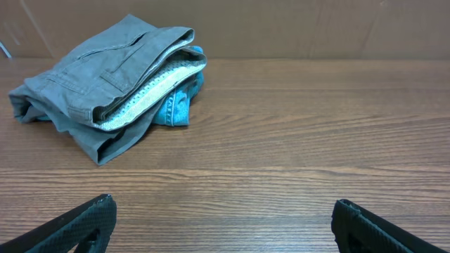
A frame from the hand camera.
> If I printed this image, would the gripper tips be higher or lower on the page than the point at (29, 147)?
lower
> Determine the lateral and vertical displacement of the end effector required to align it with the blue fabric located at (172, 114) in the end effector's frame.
left 83 mm, down 68 mm
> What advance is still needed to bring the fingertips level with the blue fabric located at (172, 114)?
roughly 259 mm
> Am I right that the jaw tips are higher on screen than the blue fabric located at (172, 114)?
no
